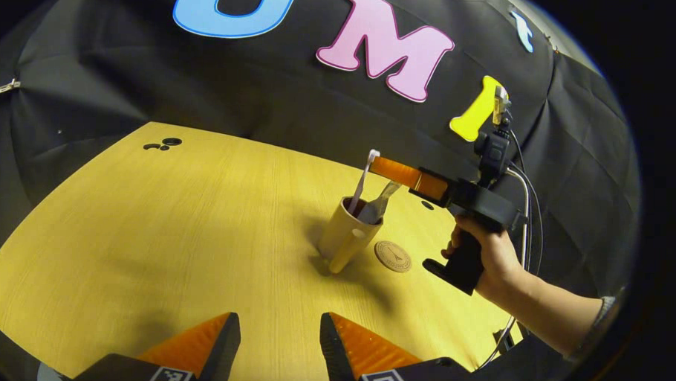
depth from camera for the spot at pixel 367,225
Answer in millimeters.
Maybe 352 millimeters.
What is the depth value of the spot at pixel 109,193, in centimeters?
That's 27.0 centimeters.
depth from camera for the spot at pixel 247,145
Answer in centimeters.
The spot at pixel 247,145 sits about 63.6 centimeters away.
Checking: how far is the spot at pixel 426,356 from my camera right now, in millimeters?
274 millimeters from the camera.
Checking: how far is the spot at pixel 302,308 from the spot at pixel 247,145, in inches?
Somewhere around 20.9 inches.
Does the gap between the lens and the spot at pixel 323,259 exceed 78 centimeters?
no
